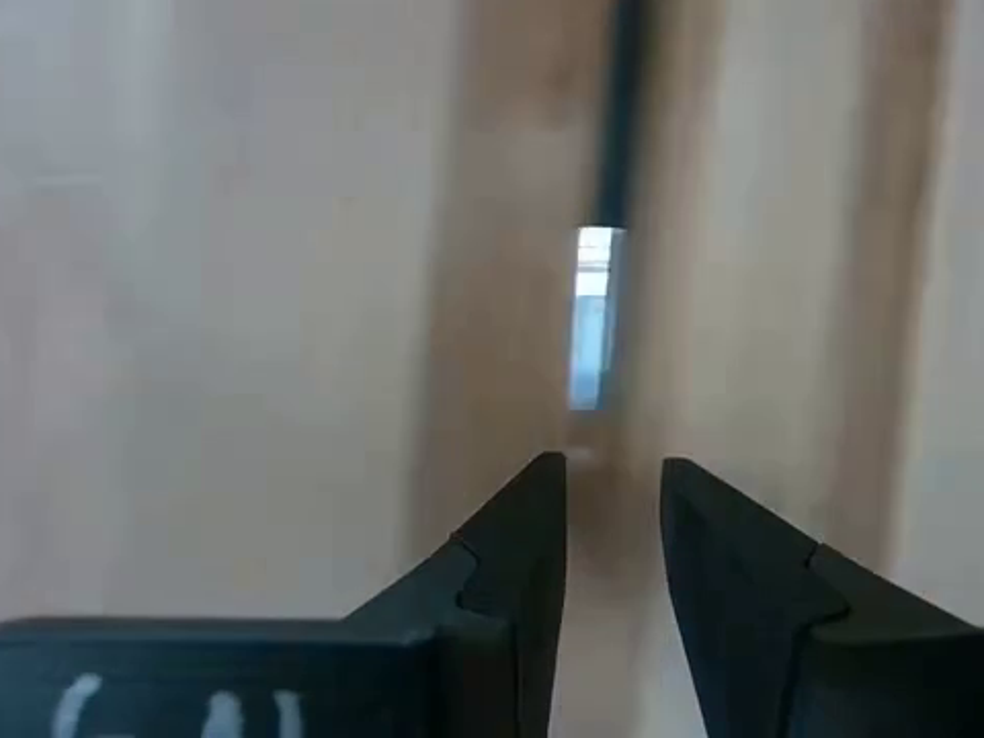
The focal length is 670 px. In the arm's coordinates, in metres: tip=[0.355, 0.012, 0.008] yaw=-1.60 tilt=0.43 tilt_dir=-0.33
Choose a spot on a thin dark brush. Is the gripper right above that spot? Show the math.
Thin dark brush: at (611, 124)
Spot straight below the gripper: (622, 489)
Error right in the picture ≈ -0.002 m
Error up in the picture ≈ 0.063 m
Picture right, in the arm's axes = (cos(yaw), sin(yaw)) = (cos(-1.60), sin(-1.60)) = (-0.029, -1.000)
Picture up, in the arm's axes = (-sin(yaw), cos(yaw)) = (1.000, -0.029)
Move = error right × picture right + error up × picture up = -0.002 × (-0.029, -1.000) + 0.063 × (1.000, -0.029) = (0.063, 0.000) m
New position = tip + move = (0.355, 0.012) + (0.063, 0.000) = (0.418, 0.012) m
Distance to move = √(0.063² + 0.000²) = 0.063 m
Lined up (within 0.02 m)? 0.063 ≥ 0.02, so no
